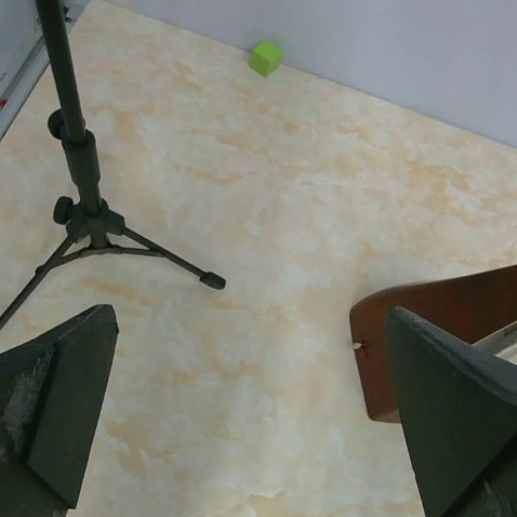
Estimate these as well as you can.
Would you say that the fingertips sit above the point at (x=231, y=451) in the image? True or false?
True
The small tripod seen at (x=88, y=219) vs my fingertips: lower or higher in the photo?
Higher
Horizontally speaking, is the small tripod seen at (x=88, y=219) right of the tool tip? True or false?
False
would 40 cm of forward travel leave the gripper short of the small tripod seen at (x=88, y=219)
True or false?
False
